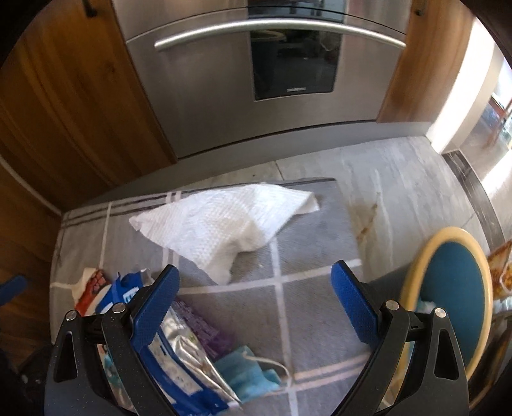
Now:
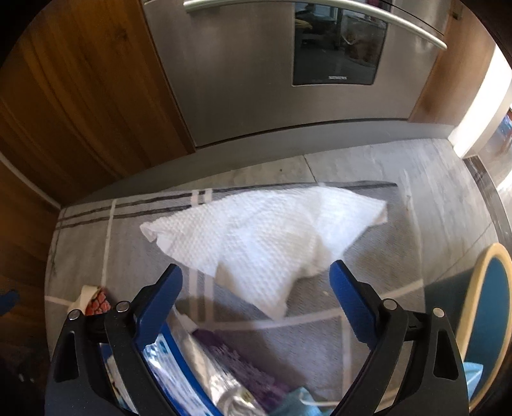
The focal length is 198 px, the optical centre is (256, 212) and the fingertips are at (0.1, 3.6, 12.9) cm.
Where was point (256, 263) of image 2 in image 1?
[199, 237]
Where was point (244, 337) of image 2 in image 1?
[199, 299]
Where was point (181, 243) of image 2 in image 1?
[157, 229]
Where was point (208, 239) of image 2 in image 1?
[176, 226]
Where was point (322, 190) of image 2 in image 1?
[255, 187]
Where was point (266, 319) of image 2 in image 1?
[214, 284]
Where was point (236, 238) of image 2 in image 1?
[190, 223]
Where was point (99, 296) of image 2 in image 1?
[97, 275]
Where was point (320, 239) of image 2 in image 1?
[254, 223]
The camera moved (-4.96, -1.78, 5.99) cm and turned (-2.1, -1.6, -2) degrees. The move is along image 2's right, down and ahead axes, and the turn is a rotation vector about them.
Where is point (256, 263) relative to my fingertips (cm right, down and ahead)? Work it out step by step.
Match in image 1: (199, 237)
Lens distortion: small
With the camera's turn undone = (199, 237) rotated by (2.1, 1.6, 2) degrees = (204, 228)
Disparity in x = 204 - 256 = -52 px
Pixels from centre = 204 - 256 = -52 px
Depth = (focal length * move right - pixels from centre * move ahead) / disparity = (198 * (-4.96) - (-52) * 5.99) / (-52) = (-982.08 - (-311.48)) / (-52) = -670.6 / (-52) = 12.9 cm
Right of the camera ~ 0.0 cm
Down from the camera ~ 3.5 cm
Offset = (right, down, depth) - fingertips = (0.0, 3.5, 12.9) - (0.1, 3.6, 12.9) = (-0.1, -0.1, 0.0) cm
Between the fingers? yes
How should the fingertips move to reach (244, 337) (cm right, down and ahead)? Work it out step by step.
Match in image 1: (199, 299)
Lens distortion: too large to triangulate
Depth by eye ~ 14.0 cm
Right of the camera ~ -0.9 cm
Down from the camera ~ 10.4 cm
Offset = (right, down, depth) - fingertips = (-0.9, 10.4, 14.0) - (0.1, 3.6, 12.9) = (-1.0, 6.8, 1.1) cm
Between the fingers? no
